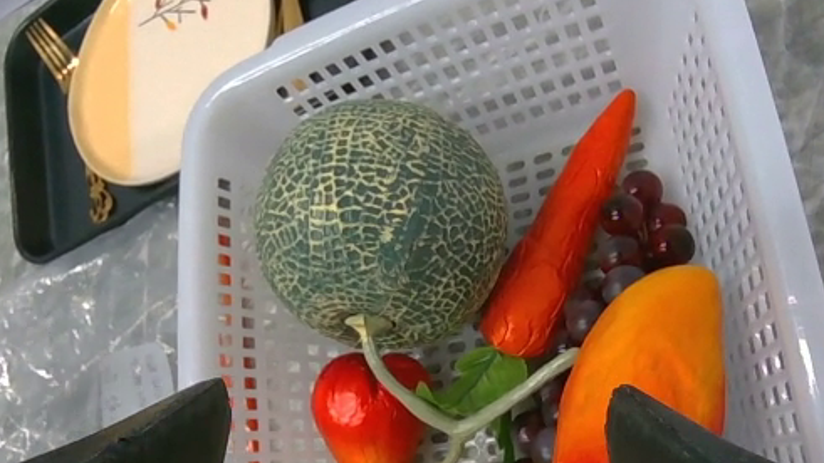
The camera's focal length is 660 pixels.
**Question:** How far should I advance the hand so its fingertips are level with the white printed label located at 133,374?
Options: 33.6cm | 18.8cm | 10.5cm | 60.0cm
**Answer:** 18.8cm

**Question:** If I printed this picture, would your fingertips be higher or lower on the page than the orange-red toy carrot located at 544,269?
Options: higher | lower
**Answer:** lower

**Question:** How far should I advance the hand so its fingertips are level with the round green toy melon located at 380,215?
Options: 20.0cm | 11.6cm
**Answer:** 11.6cm

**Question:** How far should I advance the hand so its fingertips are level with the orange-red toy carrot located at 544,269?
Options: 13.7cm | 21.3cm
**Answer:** 13.7cm

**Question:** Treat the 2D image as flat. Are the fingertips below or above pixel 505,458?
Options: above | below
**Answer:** above

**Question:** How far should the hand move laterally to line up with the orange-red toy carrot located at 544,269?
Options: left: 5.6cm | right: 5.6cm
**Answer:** right: 5.6cm

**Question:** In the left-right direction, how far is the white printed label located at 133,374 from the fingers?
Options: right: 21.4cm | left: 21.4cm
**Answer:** left: 21.4cm

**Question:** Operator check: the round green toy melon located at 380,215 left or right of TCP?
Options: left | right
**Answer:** left

